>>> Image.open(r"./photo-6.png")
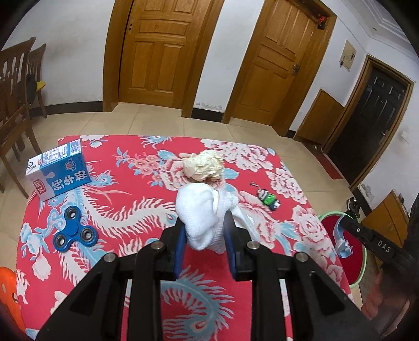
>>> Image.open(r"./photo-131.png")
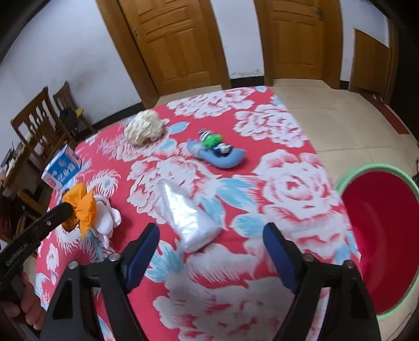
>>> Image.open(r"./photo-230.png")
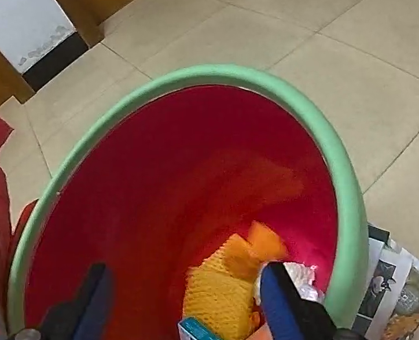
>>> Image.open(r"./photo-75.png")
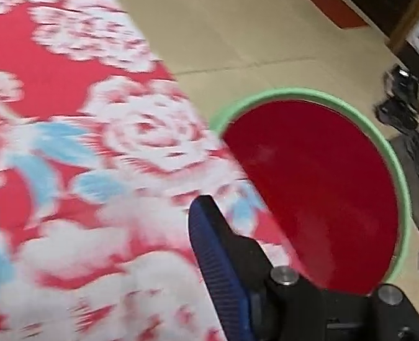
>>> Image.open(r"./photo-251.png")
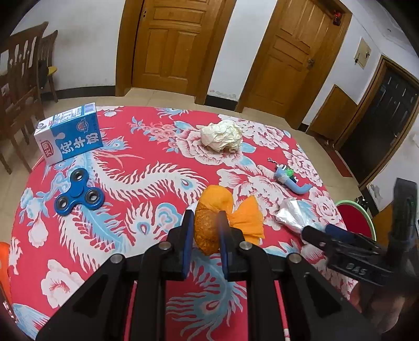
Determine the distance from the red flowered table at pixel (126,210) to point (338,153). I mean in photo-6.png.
approximately 296.5 cm
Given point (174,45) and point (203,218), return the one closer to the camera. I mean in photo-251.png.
point (203,218)
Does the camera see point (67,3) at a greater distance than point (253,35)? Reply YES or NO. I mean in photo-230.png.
YES
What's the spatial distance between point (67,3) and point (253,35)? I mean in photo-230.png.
approximately 93.4 cm
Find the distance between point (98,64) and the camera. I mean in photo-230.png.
approximately 152.6 cm
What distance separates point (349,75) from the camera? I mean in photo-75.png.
approximately 167.4 cm
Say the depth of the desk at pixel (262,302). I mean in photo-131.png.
approximately 9.9 cm
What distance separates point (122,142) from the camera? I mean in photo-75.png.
approximately 25.3 cm
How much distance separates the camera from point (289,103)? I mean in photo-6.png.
approximately 181.9 cm
